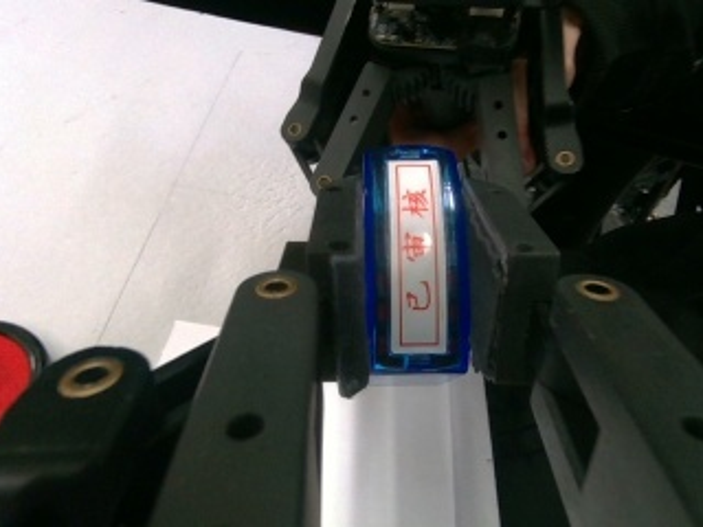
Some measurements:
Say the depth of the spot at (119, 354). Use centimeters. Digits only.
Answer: 6.7
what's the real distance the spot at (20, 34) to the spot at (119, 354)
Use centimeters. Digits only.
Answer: 44.9
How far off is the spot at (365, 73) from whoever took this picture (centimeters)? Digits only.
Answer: 16.5
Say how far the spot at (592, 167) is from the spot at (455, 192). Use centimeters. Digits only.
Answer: 33.6
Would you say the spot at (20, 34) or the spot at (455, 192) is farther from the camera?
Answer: spot at (20, 34)
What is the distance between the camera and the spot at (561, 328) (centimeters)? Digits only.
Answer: 7.6
